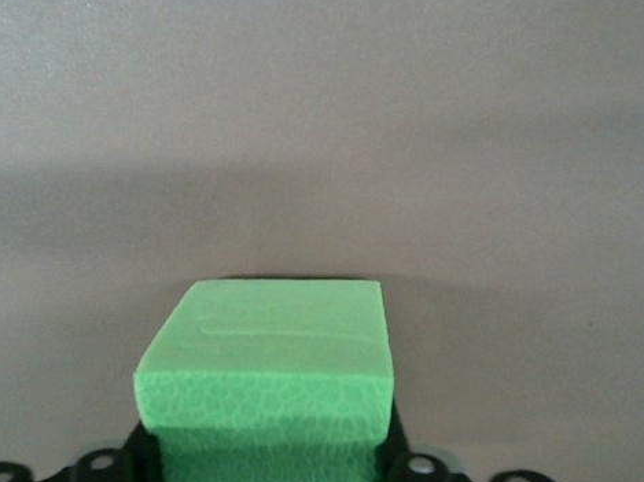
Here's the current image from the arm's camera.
From the viewpoint of this shot, is the spot at pixel (635,206) under 40 cm away? (Y/N)
Y

Compute the depth of the spot at pixel (77,184) in camera coordinates.
17.3 cm

Distance, the spot at pixel (217,122) to the spot at pixel (311,230)?
4.6 cm

If I'm looking through this camera, how far away is the spot at pixel (273,385)?
11.9 cm

Check: the spot at pixel (396,360) nearer than 12 cm to camera? (Y/N)
N

Is the spot at pixel (560,330) less than 10 cm from the camera? (Y/N)
N

What's the depth to the spot at pixel (217,122)?
16.6 cm

